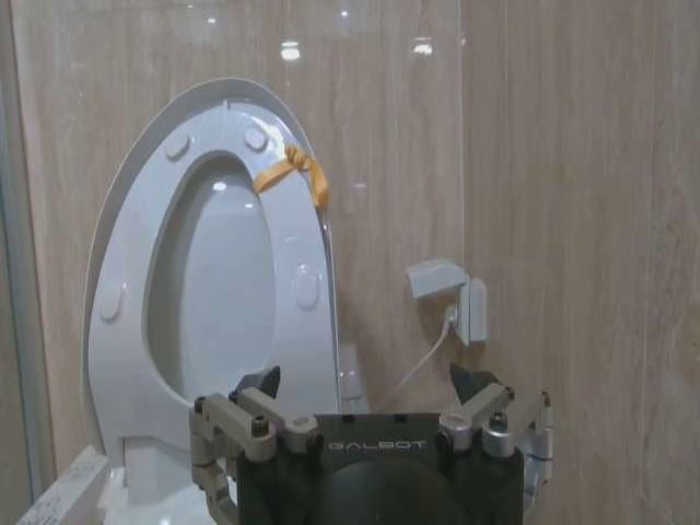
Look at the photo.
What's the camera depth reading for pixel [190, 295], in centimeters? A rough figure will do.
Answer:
about 56 centimetres
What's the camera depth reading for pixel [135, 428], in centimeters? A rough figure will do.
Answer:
about 50 centimetres
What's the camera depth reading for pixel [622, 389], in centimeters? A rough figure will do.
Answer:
about 33 centimetres
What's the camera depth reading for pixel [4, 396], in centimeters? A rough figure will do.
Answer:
about 79 centimetres
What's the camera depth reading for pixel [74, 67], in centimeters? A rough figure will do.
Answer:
about 80 centimetres
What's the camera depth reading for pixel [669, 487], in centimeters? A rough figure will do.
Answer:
about 28 centimetres
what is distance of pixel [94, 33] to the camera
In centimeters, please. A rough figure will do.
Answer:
about 80 centimetres
